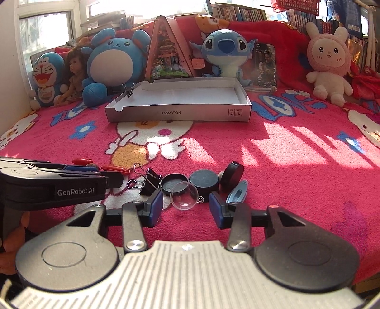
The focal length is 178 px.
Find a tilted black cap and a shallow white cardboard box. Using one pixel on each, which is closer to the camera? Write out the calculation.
Tilted black cap: at (233, 177), depth ≈ 18.6 cm
Shallow white cardboard box: at (180, 113), depth ≈ 33.2 cm
Depths: 18.6 < 33.2
Closer: tilted black cap
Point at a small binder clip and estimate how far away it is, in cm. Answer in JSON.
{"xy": [130, 91], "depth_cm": 44.7}
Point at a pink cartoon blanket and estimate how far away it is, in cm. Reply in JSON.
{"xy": [285, 147], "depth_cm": 25.4}
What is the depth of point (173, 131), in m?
0.312
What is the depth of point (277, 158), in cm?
23.6
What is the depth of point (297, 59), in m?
0.488
